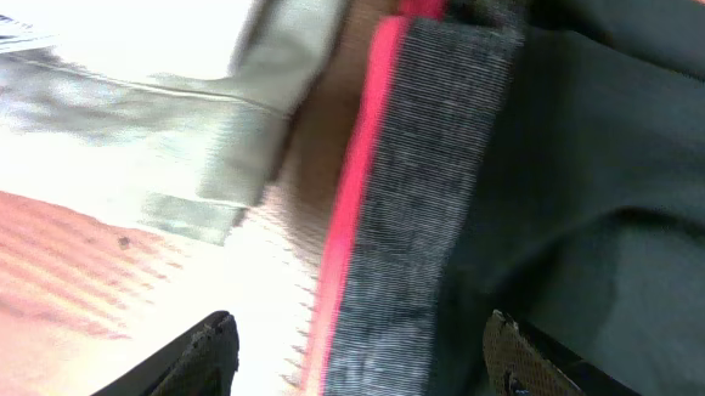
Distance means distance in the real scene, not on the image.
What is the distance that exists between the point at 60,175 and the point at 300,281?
97mm

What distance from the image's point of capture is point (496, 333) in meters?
0.089

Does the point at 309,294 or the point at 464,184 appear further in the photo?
the point at 309,294

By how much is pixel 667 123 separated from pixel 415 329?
0.143m

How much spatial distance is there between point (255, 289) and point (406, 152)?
90mm

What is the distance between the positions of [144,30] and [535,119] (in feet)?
0.465

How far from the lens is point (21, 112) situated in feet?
0.420

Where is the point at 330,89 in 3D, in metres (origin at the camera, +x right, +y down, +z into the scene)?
(-0.009, -0.046, 0.166)

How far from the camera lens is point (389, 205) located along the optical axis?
5.66 inches

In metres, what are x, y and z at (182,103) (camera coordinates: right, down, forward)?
(-0.055, -0.031, 0.130)

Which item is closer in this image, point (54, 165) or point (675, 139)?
point (54, 165)

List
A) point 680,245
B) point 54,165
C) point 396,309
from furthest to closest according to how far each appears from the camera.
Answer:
point 680,245 → point 396,309 → point 54,165

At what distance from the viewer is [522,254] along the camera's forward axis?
164mm

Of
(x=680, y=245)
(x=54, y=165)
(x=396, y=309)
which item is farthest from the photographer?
(x=680, y=245)

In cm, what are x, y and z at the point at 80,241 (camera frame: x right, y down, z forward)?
(-11.4, 1.8, 16.7)

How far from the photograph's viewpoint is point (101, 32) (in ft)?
0.318

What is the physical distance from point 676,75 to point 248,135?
0.600ft

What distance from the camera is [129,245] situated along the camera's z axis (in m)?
0.169

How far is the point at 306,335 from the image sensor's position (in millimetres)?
178

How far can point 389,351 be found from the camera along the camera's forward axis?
0.154 m

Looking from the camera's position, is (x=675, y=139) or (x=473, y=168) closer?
(x=473, y=168)

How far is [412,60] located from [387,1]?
4.5 centimetres

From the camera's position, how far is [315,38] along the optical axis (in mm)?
139
